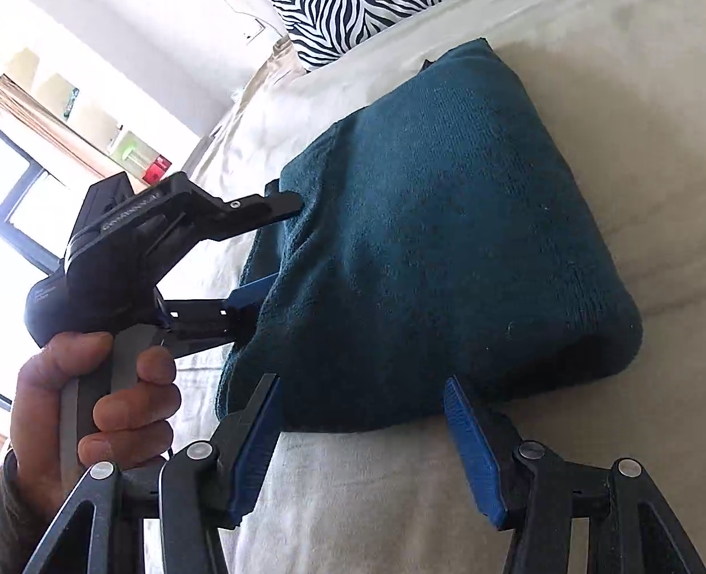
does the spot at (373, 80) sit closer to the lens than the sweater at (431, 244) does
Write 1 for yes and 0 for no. 0
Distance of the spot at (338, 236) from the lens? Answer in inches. 7.5
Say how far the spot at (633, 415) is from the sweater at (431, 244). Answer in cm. 10.6
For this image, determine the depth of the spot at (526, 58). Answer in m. 0.229
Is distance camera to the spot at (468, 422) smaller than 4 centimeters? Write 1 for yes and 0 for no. 0
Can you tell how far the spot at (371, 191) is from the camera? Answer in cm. 18.9
